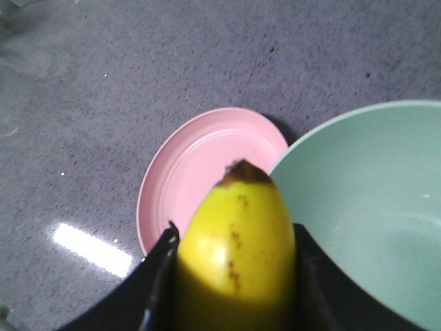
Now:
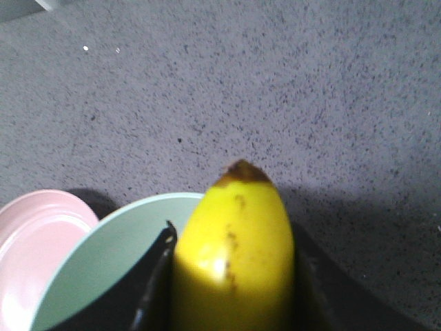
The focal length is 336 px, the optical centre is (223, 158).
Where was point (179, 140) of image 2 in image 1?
[367, 74]
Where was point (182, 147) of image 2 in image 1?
[369, 82]
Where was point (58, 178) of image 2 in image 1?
[235, 102]
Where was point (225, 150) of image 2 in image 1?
[424, 88]
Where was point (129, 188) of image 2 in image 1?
[307, 117]
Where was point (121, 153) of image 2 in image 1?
[300, 84]
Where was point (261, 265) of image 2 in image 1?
moved
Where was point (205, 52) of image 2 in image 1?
out of view
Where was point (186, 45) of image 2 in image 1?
out of view
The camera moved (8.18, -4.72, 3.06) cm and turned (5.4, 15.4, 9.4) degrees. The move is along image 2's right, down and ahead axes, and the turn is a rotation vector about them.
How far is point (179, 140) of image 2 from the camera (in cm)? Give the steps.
In image 1: (367, 74)
Lens distortion: small
Corrected for the turn = (367, 74) rotated by (-5.4, -15.4, -9.4) degrees = (256, 98)
Disparity in x = 256 - 179 = 77 px
Pixels from centre = 256 - 223 = 33 px
Depth = (focal length · move right - pixels from centre · move ahead) / disparity = (336 · 8.18 - 33 · 3.06) / 77 = (2748.48 - 100.98) / 77 = 2647.5 / 77 = 34.4 cm
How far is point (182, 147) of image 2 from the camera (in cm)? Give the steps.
In image 1: (369, 82)
Lens distortion: small
Corrected for the turn = (369, 82) rotated by (-5.4, -15.4, -9.4) degrees = (259, 105)
Disparity in x = 259 - 182 = 77 px
Pixels from centre = 259 - 223 = 36 px
Depth = (focal length · move right - pixels from centre · move ahead) / disparity = (336 · 8.18 - 36 · 3.06) / 77 = (2748.48 - 110.16) / 77 = 2638.32 / 77 = 34.3 cm
